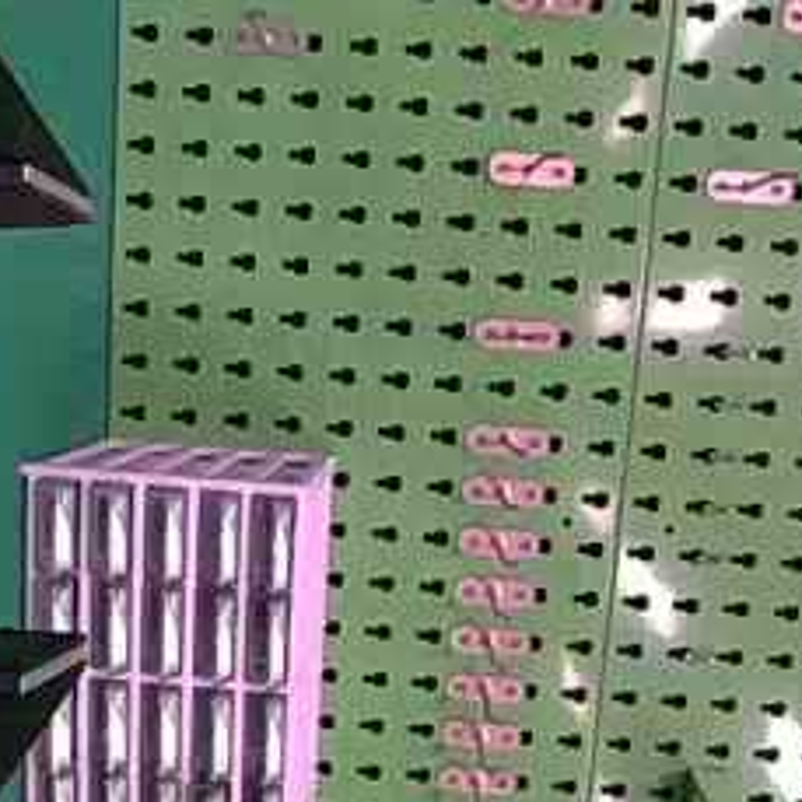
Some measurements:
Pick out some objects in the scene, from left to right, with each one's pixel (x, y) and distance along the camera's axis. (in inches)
- pink pegboard hook: [464, 733], 27.6 in
- pink pegboard hook: [471, 688], 27.3 in
- pink pegboard hook: [481, 492], 26.8 in
- pink pegboard hook: [485, 544], 26.7 in
- pink pegboard hook: [488, 439], 26.6 in
- pink pegboard hook: [492, 334], 28.0 in
- pink pegboard hook: [499, 782], 28.0 in
- pink pegboard hook: [502, 642], 27.1 in
- pink pegboard hook: [513, 169], 27.2 in
- pink pegboard hook: [513, 597], 26.9 in
- pink pegboard hook: [754, 187], 27.1 in

